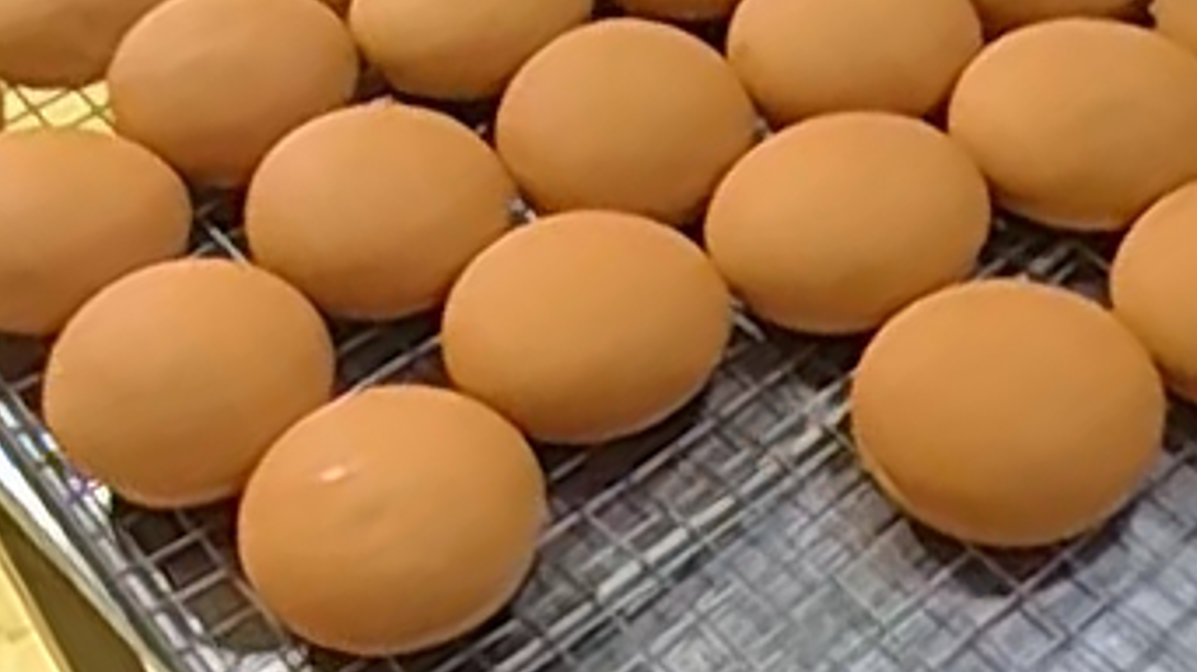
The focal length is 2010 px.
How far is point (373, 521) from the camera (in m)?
0.62
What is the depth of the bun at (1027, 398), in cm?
66.5
